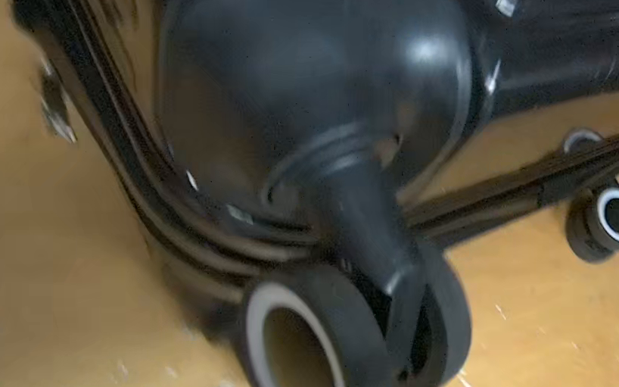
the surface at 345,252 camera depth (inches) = 5.0
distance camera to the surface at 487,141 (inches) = 6.3
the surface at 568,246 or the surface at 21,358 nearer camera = surface at 21,358
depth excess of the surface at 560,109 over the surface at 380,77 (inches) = 1.4
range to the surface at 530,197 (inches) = 11.0
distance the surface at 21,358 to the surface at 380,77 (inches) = 10.2
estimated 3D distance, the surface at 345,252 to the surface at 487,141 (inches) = 2.6
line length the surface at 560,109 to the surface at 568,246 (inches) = 12.5
